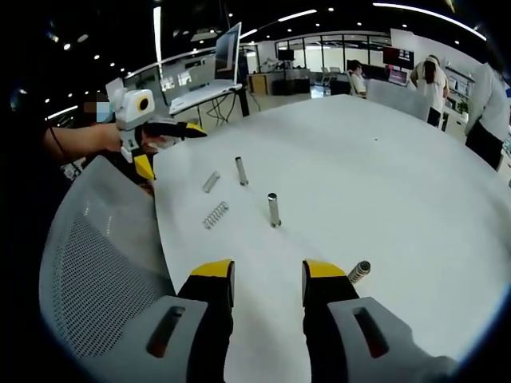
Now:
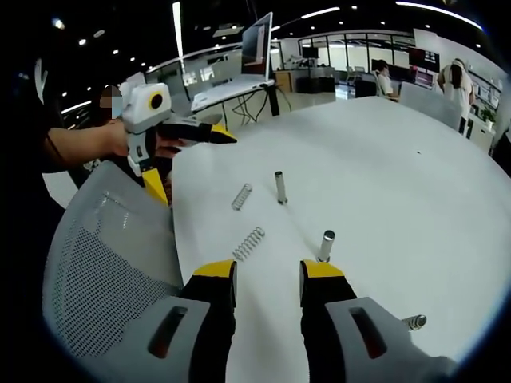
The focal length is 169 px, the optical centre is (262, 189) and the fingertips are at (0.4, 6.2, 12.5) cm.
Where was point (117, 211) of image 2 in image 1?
[107, 203]
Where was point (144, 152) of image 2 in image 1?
[135, 144]
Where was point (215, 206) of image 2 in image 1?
[190, 192]
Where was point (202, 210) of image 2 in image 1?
[180, 196]
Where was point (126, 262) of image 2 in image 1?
[118, 255]
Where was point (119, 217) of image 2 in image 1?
[109, 210]
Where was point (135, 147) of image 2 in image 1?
[127, 140]
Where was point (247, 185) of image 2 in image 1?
[216, 173]
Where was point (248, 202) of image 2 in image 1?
[216, 186]
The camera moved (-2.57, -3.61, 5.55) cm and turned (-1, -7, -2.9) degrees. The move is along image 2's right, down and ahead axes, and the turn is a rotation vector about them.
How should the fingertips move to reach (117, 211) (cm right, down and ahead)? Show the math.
In image 1: (107, 203)
Lens distortion: too large to triangulate
Depth by eye ≈ 18.9 cm
Right of the camera ≈ -22.5 cm
Down from the camera ≈ 3.4 cm
From the fingertips = (right, down, depth) - fingertips = (-22.5, 3.4, 18.9) - (0.4, 6.2, 12.5) = (-22.9, -2.8, 6.4) cm
Between the fingers? no
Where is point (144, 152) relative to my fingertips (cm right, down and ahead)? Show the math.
In image 1: (135, 144)
Lens distortion: too large to triangulate
Depth by eye ≈ 19.0 cm
Right of the camera ≈ -16.4 cm
Down from the camera ≈ -5.0 cm
From the fingertips = (right, down, depth) - fingertips = (-16.4, -5.0, 19.0) - (0.4, 6.2, 12.5) = (-16.8, -11.2, 6.5) cm
Between the fingers? no
